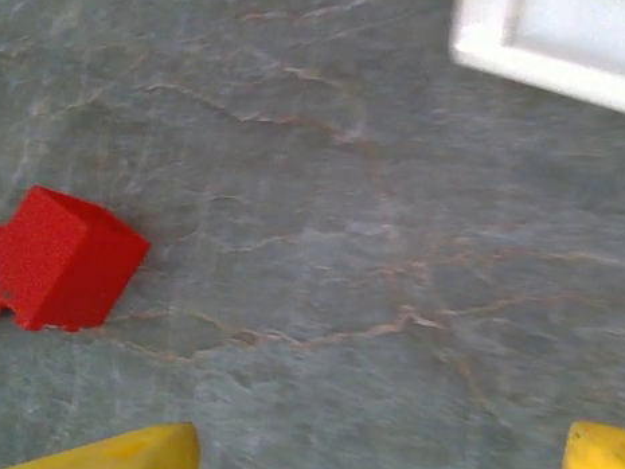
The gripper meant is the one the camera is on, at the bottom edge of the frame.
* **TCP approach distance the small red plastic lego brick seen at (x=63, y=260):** 8.5 cm.
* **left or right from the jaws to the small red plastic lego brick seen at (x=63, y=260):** Left.
